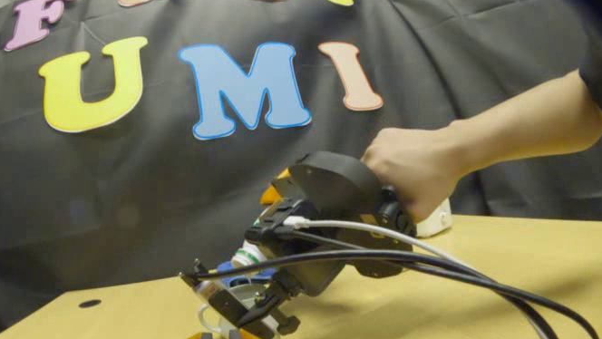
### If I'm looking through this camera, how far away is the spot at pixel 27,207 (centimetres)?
It's about 52.0 centimetres away.

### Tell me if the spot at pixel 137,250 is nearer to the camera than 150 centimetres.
Yes

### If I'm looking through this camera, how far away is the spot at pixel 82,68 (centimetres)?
The spot at pixel 82,68 sits about 63.3 centimetres away.

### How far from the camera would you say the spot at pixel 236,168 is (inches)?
Somewhere near 30.9 inches.

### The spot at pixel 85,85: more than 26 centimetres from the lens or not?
Yes

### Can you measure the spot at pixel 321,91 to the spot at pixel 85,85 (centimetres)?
I get 71.6 centimetres.

